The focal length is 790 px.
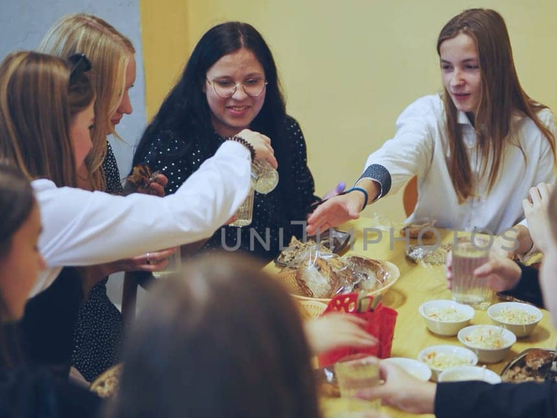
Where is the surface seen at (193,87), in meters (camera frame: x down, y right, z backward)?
(-0.40, -0.27, -2.66)

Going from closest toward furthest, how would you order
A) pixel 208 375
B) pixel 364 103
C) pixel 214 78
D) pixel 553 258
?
pixel 208 375 < pixel 553 258 < pixel 214 78 < pixel 364 103

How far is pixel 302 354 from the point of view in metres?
0.83

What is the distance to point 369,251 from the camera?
2.44 m

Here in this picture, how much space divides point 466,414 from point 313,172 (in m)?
2.63

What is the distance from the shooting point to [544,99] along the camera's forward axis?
339 cm

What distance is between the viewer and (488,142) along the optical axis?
108 inches

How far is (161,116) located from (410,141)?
0.87 m

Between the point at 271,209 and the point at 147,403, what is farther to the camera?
the point at 271,209

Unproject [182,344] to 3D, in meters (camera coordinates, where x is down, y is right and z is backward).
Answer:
(0.13, -0.09, -0.79)

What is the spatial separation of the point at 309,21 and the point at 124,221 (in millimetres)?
2277

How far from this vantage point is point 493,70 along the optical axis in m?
2.66

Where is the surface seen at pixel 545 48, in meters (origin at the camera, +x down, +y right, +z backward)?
(-0.69, 1.15, -3.33)

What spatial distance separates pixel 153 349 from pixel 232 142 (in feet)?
4.37

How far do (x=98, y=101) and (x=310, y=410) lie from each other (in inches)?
70.5

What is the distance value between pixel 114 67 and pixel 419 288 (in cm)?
112

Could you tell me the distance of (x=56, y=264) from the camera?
1.73 meters

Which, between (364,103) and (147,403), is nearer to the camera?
(147,403)

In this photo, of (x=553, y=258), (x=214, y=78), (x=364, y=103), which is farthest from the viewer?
(x=364, y=103)

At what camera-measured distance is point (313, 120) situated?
392cm

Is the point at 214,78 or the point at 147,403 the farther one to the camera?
the point at 214,78

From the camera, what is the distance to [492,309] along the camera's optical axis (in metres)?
1.95

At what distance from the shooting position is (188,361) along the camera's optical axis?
785 mm
